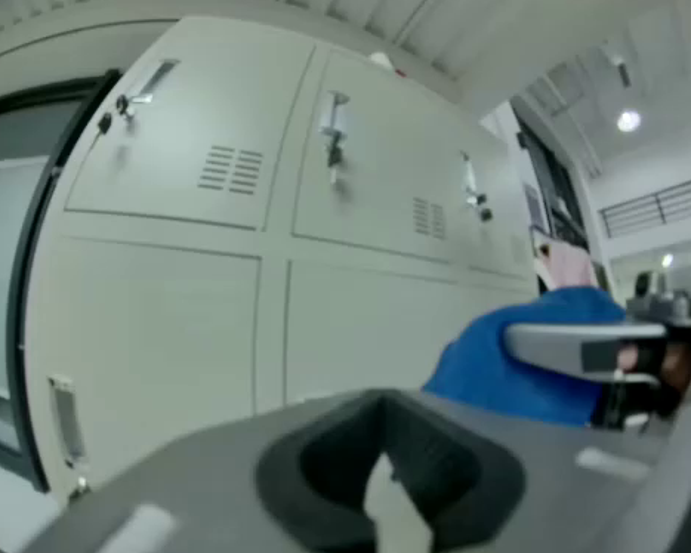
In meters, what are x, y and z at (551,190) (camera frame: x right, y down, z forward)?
(3.822, -1.696, 3.010)

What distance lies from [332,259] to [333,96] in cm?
28.4

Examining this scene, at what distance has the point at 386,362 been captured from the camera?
263 mm

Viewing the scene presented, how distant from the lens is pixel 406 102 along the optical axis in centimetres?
38.5

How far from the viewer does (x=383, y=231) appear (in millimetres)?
299

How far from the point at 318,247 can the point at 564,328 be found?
24.1cm

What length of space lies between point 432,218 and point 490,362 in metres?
0.268

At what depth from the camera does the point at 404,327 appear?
0.282 metres

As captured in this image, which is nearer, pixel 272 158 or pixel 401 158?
pixel 272 158

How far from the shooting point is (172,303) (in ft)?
0.647

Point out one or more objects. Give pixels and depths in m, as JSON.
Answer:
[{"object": "cloth", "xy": [503, 352], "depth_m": 0.126}]

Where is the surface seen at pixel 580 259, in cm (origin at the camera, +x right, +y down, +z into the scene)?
(125.7, -10.0, 81.3)

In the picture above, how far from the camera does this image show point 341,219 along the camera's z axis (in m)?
0.279

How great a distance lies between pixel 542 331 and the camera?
0.103m

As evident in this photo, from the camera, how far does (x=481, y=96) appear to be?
3.533ft

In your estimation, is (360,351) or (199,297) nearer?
(199,297)

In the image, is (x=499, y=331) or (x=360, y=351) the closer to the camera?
(x=499, y=331)

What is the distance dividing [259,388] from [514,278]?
504 millimetres
